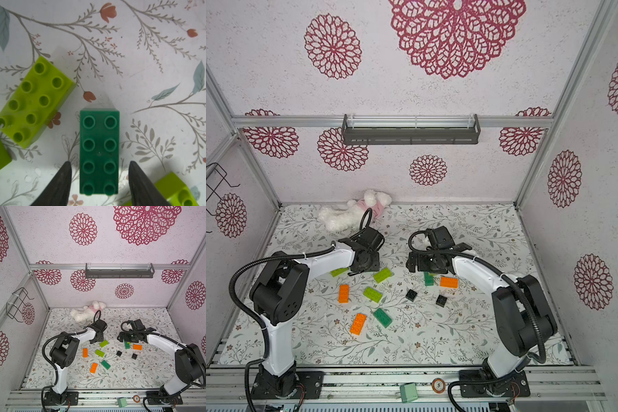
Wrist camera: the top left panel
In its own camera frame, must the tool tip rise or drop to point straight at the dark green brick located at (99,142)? up
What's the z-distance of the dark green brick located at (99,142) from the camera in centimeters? 8.8
